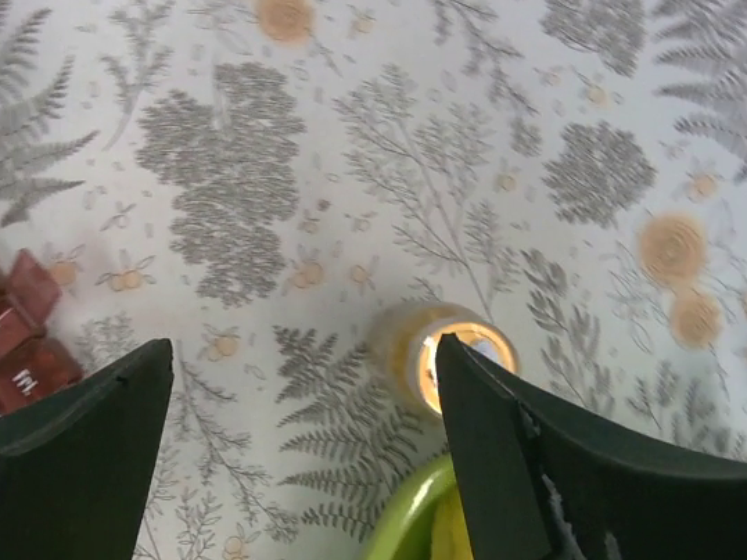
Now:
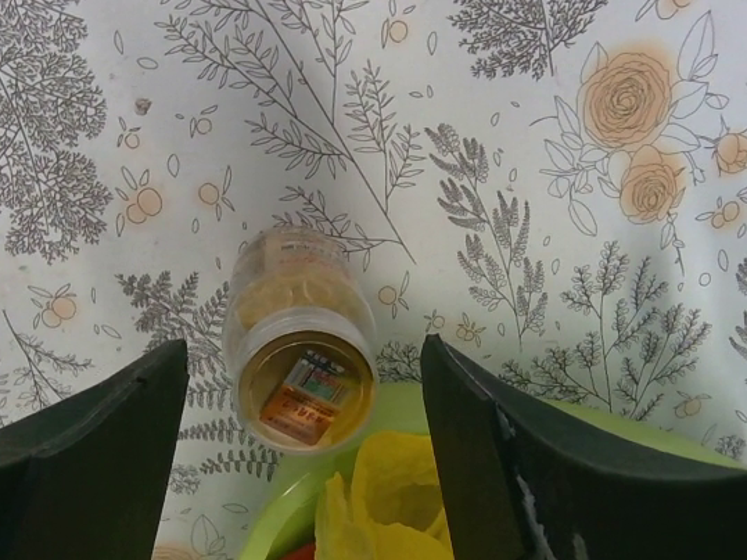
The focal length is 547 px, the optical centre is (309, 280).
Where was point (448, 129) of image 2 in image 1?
[538, 254]
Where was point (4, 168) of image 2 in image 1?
[215, 232]
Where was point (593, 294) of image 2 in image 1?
[653, 404]
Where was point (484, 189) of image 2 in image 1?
[564, 303]
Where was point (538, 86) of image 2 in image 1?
[605, 233]
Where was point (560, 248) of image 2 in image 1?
[624, 360]
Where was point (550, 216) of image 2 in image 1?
[615, 333]
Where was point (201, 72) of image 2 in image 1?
[369, 189]
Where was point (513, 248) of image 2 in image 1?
[586, 354]
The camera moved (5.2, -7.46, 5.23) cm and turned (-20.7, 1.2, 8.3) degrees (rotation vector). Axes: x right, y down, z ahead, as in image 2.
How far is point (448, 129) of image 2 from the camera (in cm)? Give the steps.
In image 1: (538, 254)
Lens distortion: small
With the camera's turn undone = (538, 254) rotated by (20.7, -1.2, -8.3) degrees = (525, 8)
Parallax in y = 8 - 129 = -121 px
Pixels from centre = 8 - 280 = -272 px
Depth = (focal length * move down - pixels from centre * move ahead) / parallax = (547 * (-7.46) - (-272) * 5.23) / (-121) = (-4080.62 - (-1422.56)) / (-121) = -2658.06 / (-121) = 22.0 cm
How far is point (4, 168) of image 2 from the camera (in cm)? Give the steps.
In image 1: (215, 232)
Lens distortion: small
With the camera's turn undone = (215, 232) rotated by (20.7, -1.2, -8.3) degrees = (171, 34)
Parallax in x = 171 - 4 = 167 px
Pixels from centre = 171 - 309 = -138 px
Depth = (focal length * move right - pixels from centre * move ahead) / parallax = (547 * 5.2 - (-138) * 5.23) / 167 = (2844.4 - (-721.74)) / 167 = 3566.14 / 167 = 21.4 cm
